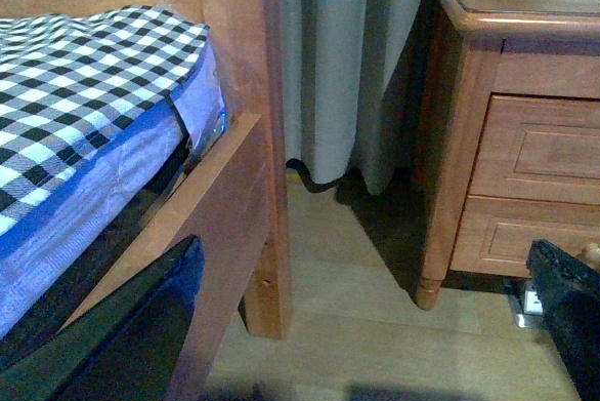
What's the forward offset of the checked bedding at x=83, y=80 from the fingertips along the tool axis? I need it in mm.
174 millimeters
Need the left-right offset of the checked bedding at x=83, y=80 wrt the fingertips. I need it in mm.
Left 164 millimeters
